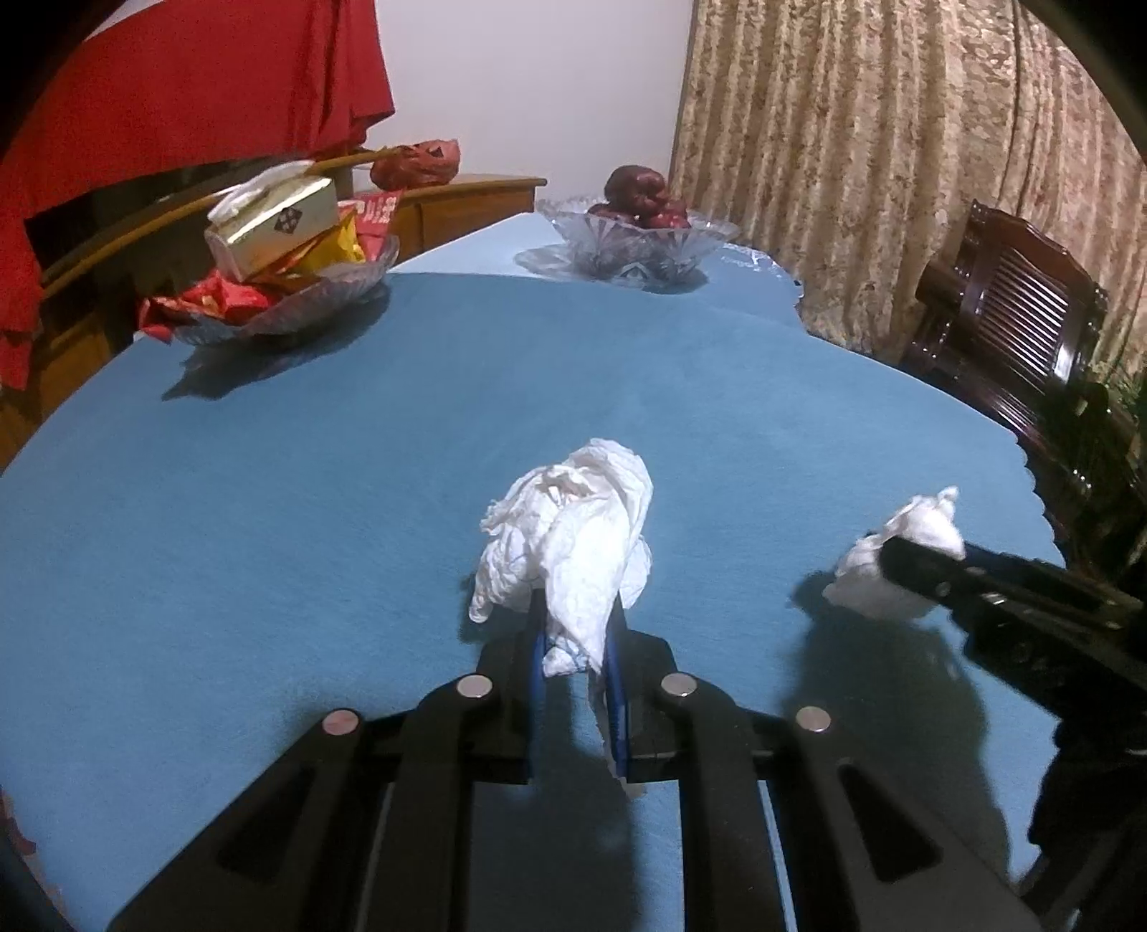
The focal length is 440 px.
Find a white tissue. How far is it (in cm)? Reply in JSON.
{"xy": [563, 529], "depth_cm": 10.9}
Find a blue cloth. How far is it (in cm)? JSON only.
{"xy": [233, 555], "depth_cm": 18.5}
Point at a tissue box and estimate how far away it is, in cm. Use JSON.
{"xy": [300, 208], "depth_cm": 28.0}
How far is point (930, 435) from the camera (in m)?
0.307
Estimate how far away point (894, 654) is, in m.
0.166
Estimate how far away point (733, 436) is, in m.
0.281
